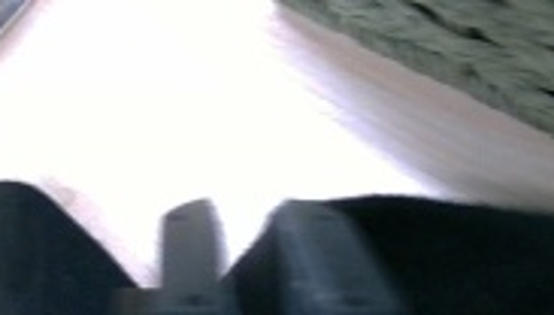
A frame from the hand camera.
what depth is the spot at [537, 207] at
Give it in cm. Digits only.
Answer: 13.2
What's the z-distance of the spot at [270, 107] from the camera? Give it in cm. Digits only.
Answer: 16.8
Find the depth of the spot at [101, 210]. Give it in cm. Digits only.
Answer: 16.9
